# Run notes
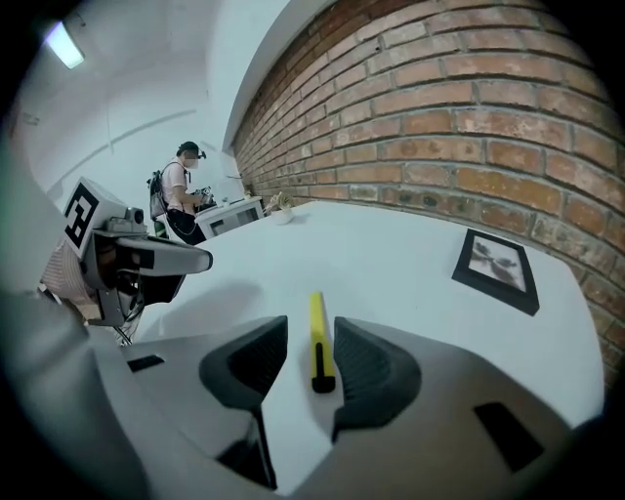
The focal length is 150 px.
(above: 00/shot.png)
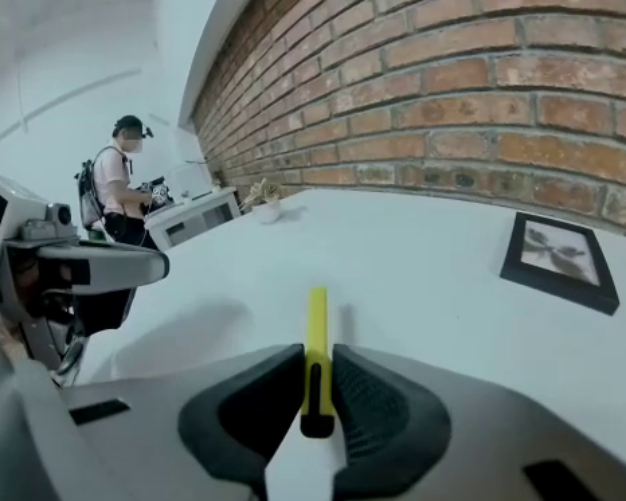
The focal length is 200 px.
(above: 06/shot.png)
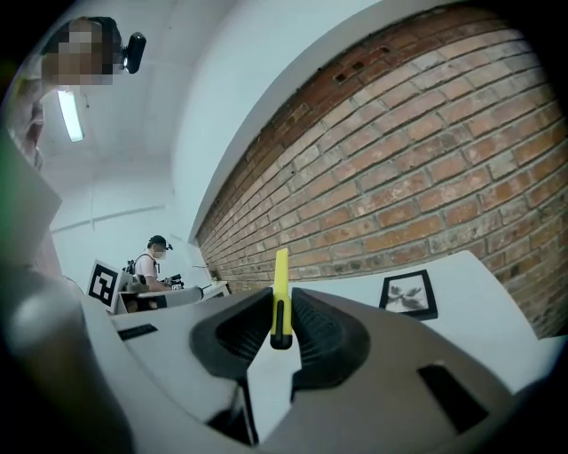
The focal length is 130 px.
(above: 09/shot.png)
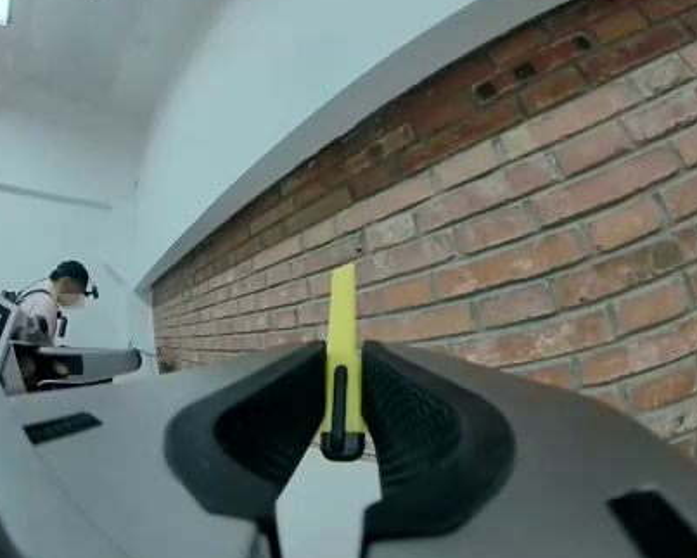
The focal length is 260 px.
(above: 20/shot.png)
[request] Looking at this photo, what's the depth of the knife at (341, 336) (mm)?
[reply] 124 mm
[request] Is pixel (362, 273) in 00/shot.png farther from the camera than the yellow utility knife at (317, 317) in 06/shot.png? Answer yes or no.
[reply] Yes
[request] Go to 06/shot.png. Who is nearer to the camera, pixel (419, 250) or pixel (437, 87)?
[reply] Pixel (419, 250)
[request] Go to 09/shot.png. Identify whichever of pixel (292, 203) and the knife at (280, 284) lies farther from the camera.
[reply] Pixel (292, 203)
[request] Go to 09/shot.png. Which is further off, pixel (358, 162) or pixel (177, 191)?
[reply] Pixel (177, 191)
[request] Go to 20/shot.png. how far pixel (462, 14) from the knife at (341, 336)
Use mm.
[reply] 435 mm
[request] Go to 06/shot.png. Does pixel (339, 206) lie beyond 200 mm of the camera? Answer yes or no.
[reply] Yes
